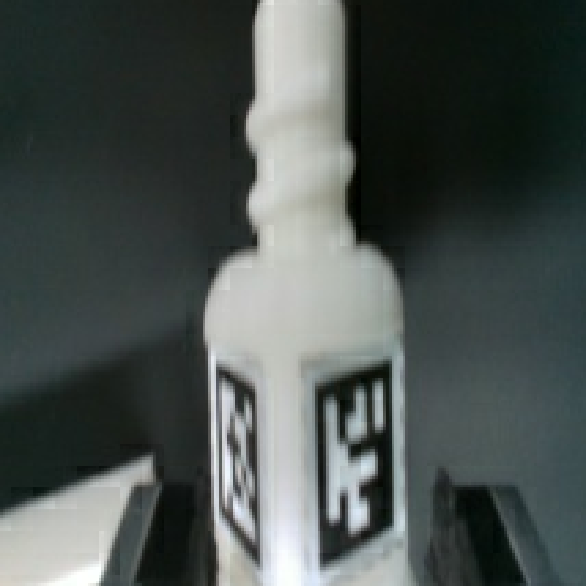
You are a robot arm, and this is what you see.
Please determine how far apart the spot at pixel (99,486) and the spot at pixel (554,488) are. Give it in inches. Estimated: 5.2 inches.
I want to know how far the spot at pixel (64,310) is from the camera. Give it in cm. Estimated at 12.6 centimeters.
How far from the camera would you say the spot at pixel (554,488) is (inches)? Close to 5.0 inches.
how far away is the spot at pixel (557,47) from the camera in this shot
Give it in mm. Depth: 109 millimeters.
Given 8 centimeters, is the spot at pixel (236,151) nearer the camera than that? No
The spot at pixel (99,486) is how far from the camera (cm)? The depth is 12.7 centimeters.
